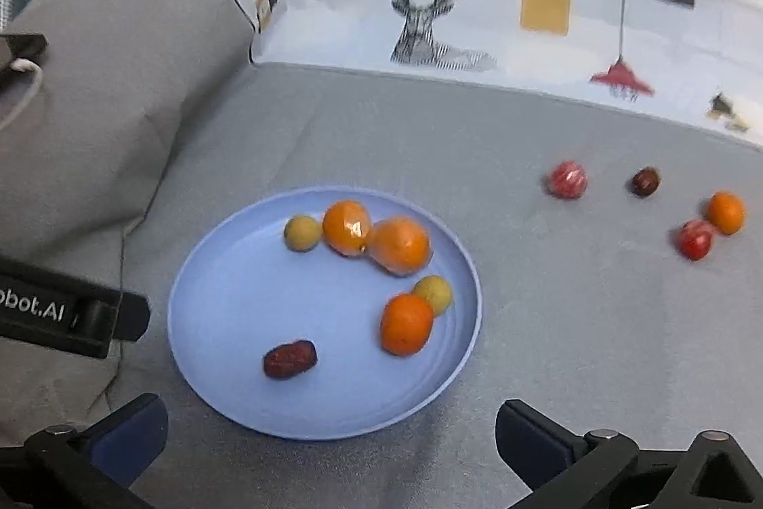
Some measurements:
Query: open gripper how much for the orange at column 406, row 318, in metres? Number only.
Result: 0.030
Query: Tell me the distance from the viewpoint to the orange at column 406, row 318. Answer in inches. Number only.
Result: 11.4
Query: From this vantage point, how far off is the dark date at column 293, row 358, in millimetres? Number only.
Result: 292
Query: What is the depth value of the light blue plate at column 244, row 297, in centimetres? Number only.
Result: 34.6
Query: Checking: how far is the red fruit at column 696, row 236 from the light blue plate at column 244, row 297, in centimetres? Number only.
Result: 34.7
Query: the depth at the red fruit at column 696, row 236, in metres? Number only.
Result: 0.321
